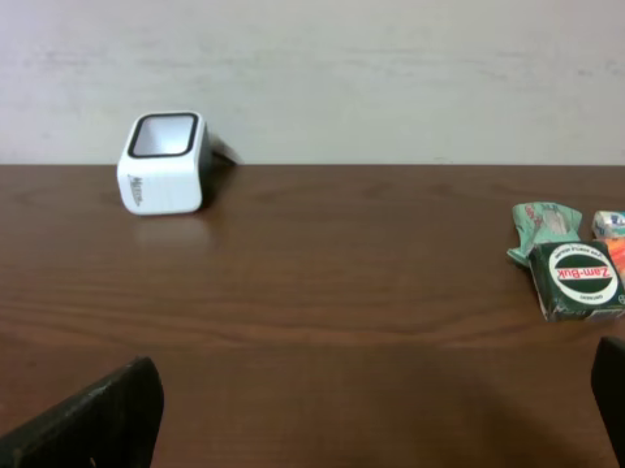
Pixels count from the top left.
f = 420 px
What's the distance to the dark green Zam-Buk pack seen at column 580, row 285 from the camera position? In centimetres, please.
Maybe 33.6 centimetres.
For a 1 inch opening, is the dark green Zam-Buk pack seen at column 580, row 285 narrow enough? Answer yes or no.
no
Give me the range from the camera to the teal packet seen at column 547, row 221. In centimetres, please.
Close to 41.7 centimetres.
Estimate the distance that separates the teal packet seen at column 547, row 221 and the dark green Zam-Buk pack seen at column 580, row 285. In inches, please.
About 3.8 inches, straight-line.
